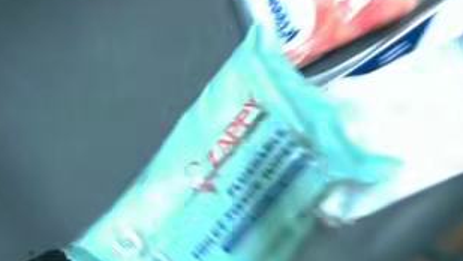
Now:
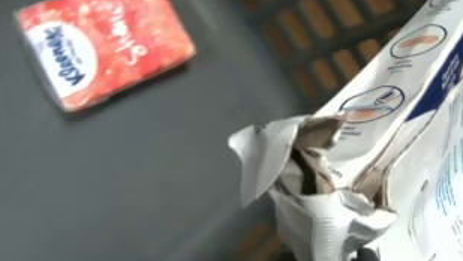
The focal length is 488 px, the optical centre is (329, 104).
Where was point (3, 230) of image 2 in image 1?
hidden
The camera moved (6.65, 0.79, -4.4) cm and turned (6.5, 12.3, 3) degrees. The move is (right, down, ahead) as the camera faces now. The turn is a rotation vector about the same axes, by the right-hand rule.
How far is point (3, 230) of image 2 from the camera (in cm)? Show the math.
Same point in image 1: hidden, so can't triangulate
Depth ≈ 23.2 cm
